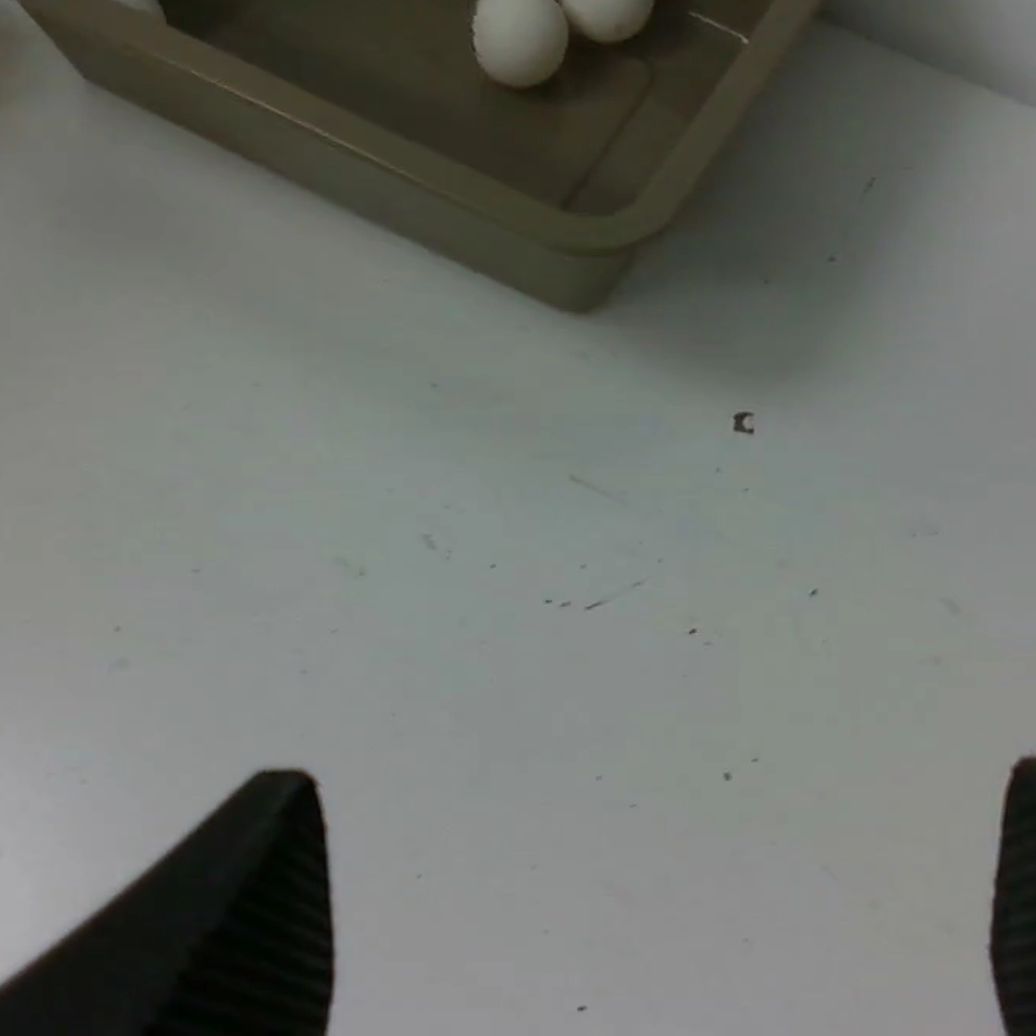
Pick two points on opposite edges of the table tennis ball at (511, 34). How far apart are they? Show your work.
Physical size ~ 3.8 cm
Opposite edges: (473, 34), (567, 34)
Size in the image = 567 - 473 = 94 px
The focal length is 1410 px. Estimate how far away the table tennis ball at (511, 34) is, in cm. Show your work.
Depth = focal length * physical size / size in the image = 1410 * 3.8 / 94 = 57.0 cm
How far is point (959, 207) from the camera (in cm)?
58.5
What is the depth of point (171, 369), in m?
0.527
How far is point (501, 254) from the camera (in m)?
0.523
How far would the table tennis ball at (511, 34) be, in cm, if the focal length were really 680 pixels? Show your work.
Depth = focal length * physical size / size in the image = 680 * 3.8 / 94 = 27.5 cm
